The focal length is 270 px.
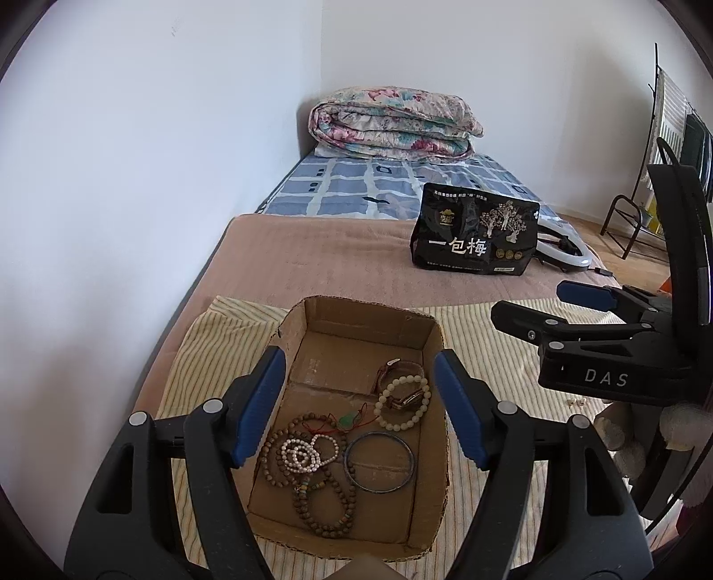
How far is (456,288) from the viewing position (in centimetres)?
44.3

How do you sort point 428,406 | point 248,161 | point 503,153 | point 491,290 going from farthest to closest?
point 503,153, point 248,161, point 491,290, point 428,406

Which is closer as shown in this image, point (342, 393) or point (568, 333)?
point (568, 333)

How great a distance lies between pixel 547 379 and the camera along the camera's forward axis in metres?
0.090

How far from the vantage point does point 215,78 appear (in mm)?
366

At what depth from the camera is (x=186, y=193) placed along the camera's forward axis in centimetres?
38.1

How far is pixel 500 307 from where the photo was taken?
0.147 m

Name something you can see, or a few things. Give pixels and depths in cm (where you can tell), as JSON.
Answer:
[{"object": "folded floral quilt", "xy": [392, 122], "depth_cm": 98.9}, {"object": "long brown wooden bead strand", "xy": [325, 504]}, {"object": "white ring light", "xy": [559, 254]}, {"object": "black snack bag", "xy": [474, 236], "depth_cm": 44.7}, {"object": "open cardboard box", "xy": [428, 339], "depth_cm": 31.9}, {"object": "dark bangle", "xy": [379, 461]}]

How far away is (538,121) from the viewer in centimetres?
124.8

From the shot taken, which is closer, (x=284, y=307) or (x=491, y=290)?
(x=284, y=307)

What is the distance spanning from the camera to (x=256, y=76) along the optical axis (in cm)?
53.2

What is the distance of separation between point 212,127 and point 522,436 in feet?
1.932

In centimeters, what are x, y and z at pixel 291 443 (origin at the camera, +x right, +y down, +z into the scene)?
(-6.6, 15.9, 23.1)

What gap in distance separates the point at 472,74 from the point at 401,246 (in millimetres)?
1390

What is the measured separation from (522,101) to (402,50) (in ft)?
2.568

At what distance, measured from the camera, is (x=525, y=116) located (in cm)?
124.7

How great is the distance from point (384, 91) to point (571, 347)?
1.149 meters

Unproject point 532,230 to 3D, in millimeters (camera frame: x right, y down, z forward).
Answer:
(326, -94, 432)
